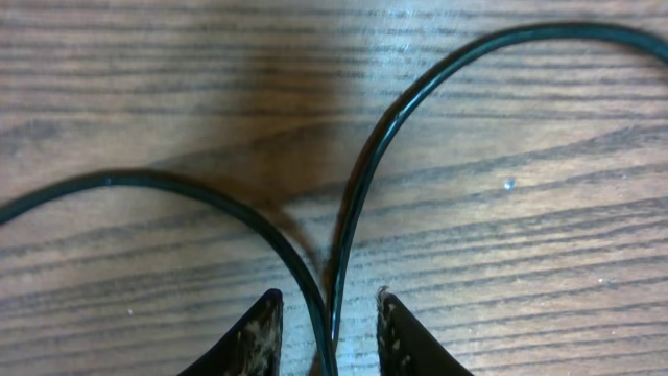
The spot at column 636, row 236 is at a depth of 0.12 m.
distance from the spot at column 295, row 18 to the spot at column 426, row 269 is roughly 0.09 m
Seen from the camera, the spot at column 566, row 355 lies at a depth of 0.13 m.
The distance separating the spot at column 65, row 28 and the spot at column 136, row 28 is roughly 0.02 m.
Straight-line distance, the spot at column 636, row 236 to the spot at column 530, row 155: 0.05 m.
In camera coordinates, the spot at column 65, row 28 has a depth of 0.09 m.
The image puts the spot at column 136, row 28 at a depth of 0.09 m.
